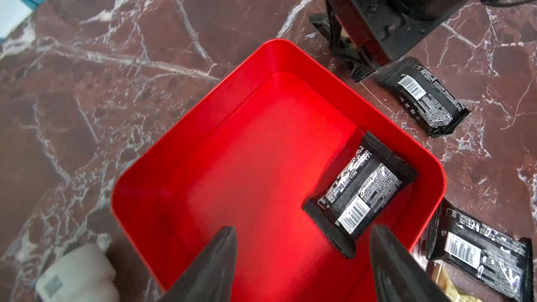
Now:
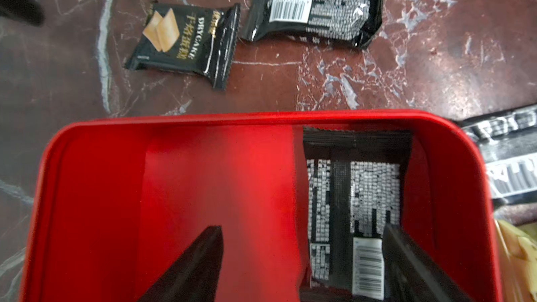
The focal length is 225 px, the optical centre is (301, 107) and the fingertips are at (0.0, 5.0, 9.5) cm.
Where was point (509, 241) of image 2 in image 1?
[442, 277]
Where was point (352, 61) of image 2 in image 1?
[420, 137]
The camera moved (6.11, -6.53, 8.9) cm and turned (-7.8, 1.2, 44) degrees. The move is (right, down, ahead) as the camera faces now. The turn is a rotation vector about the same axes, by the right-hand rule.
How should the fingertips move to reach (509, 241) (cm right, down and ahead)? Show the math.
Same point in image 1: (442, 277)
Lens distortion: small
With the camera's turn undone = (442, 277) rotated by (7.8, -1.2, -44) degrees = (491, 104)
Parallax in y = 104 − 241 = -137 px
Pixels from centre = 104 − 107 = -3 px
Depth = (focal length × move down − pixels from centre × move ahead) / parallax = (225 × (-6.53) − (-3) × 8.9) / (-137) = (-1469.25 − (-26.7)) / (-137) = -1442.55 / (-137) = 10.5 cm
Right of the camera ≈ 9.8 cm
Down from the camera ≈ 5.9 cm
From the fingertips = (right, down, depth) − fingertips = (9.8, 5.9, 10.5) − (0.0, 5.0, 9.5) = (9.8, 0.9, 1.0) cm
Is that point where the fingertips would close? no
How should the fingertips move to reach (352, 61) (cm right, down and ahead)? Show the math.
Same point in image 1: (420, 137)
Lens distortion: small, but non-square pixels can throw off triangulation
Depth by eye ≈ 14.4 cm
Right of the camera ≈ 3.2 cm
Down from the camera ≈ -2.7 cm
From the fingertips = (right, down, depth) − fingertips = (3.2, -2.7, 14.4) − (0.0, 5.0, 9.5) = (3.2, -7.7, 4.9) cm
Is that point where the fingertips would close? no
